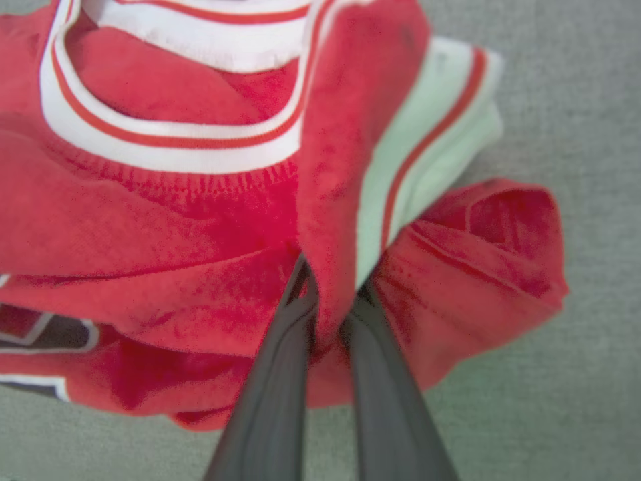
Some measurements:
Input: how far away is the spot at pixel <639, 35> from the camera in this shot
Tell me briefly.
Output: Measured from the camera, the spot at pixel <639, 35> is 100 mm away.
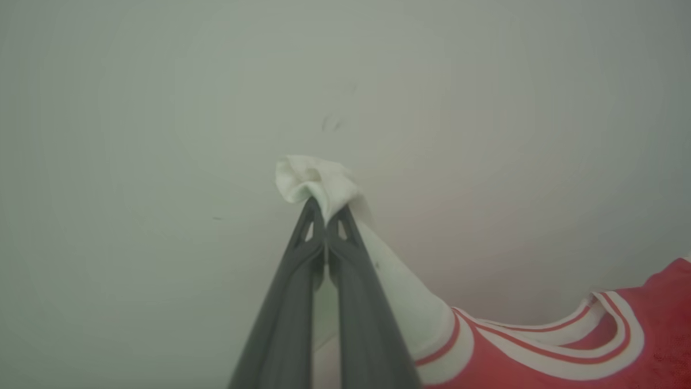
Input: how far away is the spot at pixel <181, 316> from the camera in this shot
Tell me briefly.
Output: Measured from the camera, the spot at pixel <181, 316> is 320 mm away.
